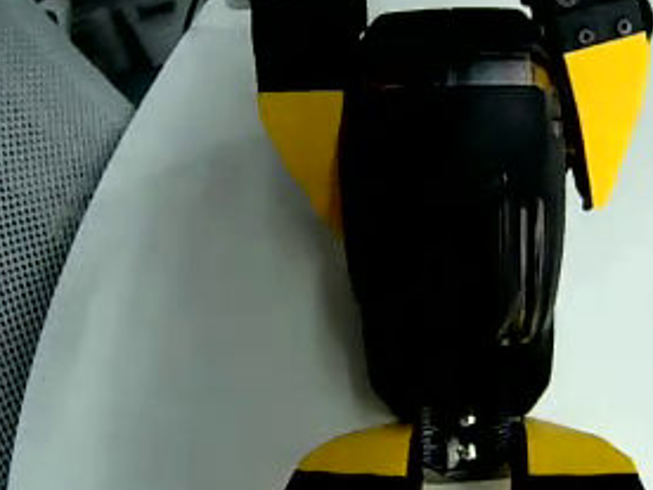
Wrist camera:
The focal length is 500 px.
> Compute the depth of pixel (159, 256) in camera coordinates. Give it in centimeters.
20.2 cm.
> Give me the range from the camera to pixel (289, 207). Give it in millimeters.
201 mm.
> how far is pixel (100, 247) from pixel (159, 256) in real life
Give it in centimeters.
3.7 cm.
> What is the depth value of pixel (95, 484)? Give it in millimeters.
152 mm.
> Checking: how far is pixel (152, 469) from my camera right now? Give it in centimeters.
15.1 cm.
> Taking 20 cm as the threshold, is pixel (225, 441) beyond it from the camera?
No.
